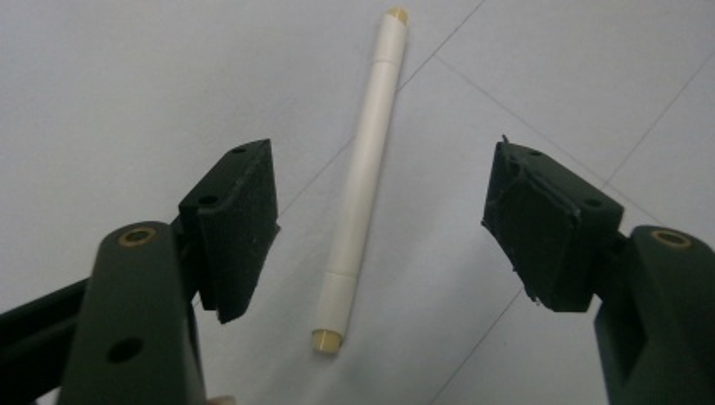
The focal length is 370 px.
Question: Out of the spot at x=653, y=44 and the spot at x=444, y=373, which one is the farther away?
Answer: spot at x=653, y=44

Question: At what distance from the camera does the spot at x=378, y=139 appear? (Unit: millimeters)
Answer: 150

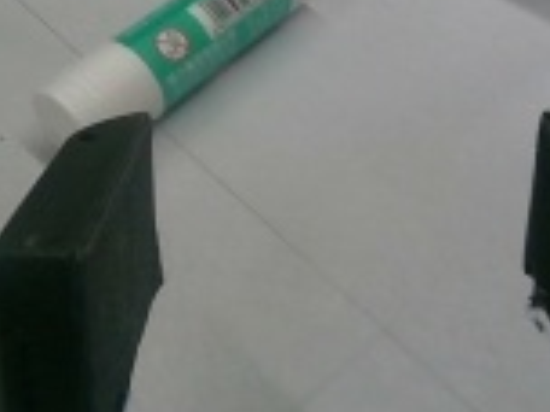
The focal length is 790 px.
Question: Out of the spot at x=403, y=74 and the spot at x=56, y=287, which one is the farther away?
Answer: spot at x=403, y=74

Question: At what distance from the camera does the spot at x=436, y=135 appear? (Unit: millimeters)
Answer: 219

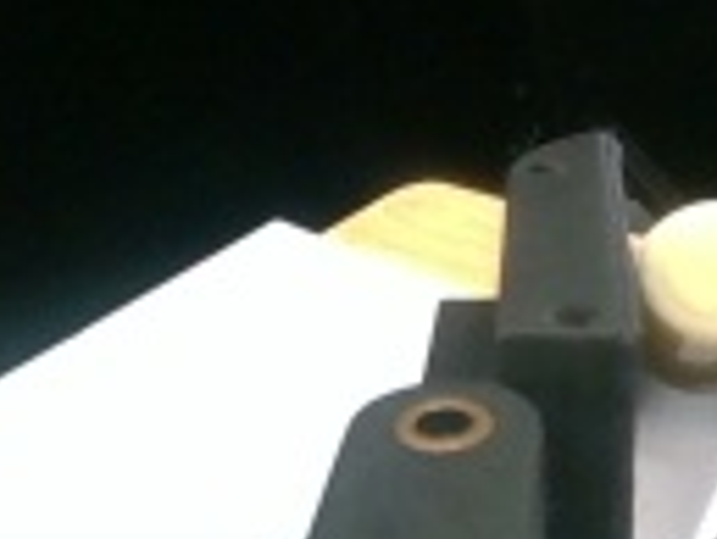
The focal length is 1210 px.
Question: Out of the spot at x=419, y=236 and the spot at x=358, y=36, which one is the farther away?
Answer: spot at x=358, y=36

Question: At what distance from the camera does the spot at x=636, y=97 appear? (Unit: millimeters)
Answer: 1484

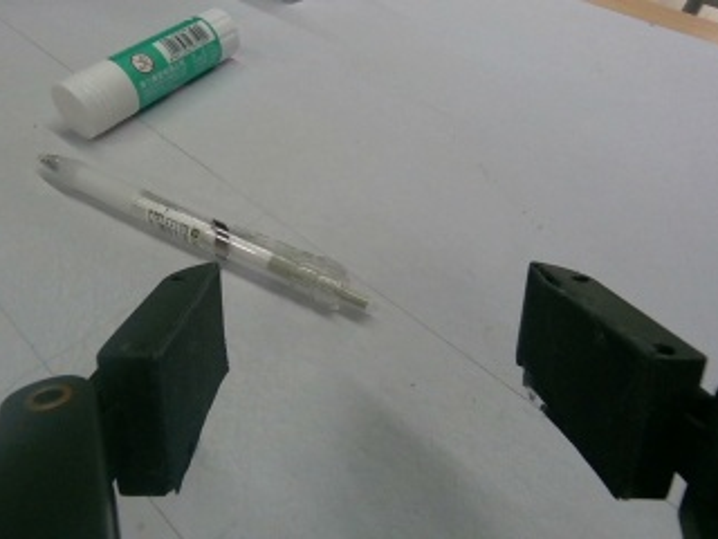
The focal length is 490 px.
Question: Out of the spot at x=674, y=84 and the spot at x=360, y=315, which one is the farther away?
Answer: spot at x=674, y=84

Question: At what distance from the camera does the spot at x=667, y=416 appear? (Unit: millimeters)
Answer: 71

